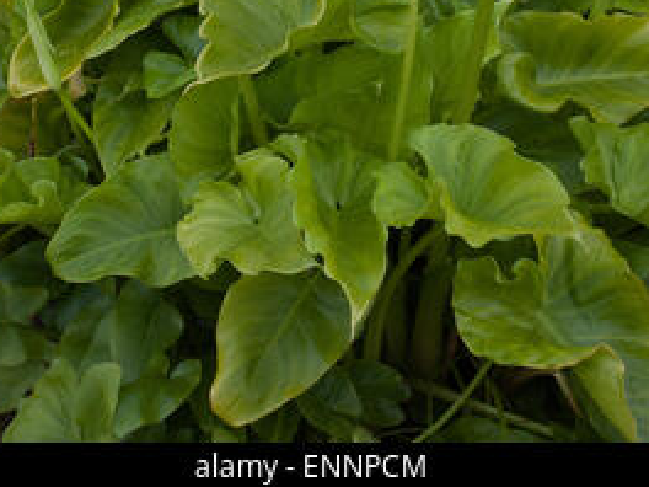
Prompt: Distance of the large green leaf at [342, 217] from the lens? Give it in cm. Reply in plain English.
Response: The camera is separated from the large green leaf at [342, 217] by 163.4 cm.

